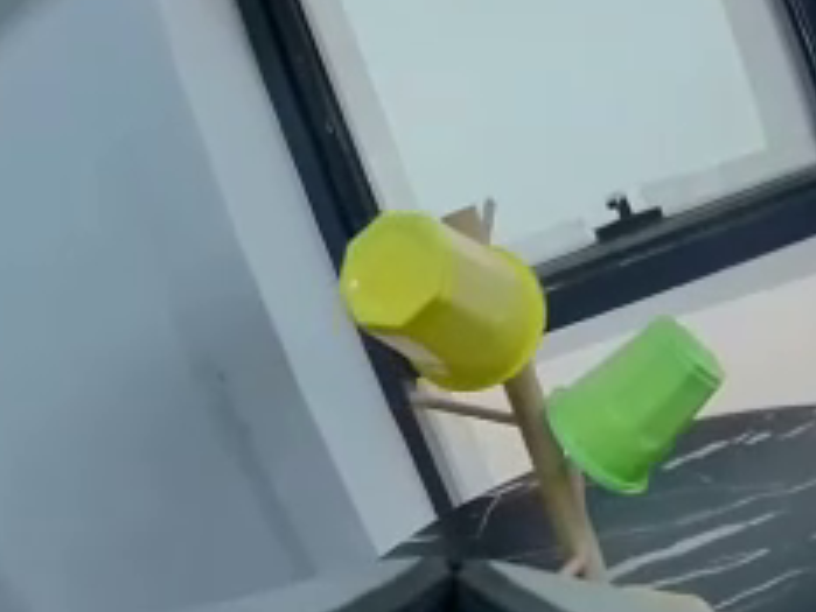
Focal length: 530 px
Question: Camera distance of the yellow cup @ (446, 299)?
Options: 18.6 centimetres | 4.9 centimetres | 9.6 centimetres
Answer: 18.6 centimetres

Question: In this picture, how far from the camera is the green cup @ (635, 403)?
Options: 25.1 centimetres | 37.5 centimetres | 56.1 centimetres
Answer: 25.1 centimetres

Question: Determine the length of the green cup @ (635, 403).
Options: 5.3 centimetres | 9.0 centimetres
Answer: 9.0 centimetres

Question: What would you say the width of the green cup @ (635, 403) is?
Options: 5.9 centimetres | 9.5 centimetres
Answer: 5.9 centimetres

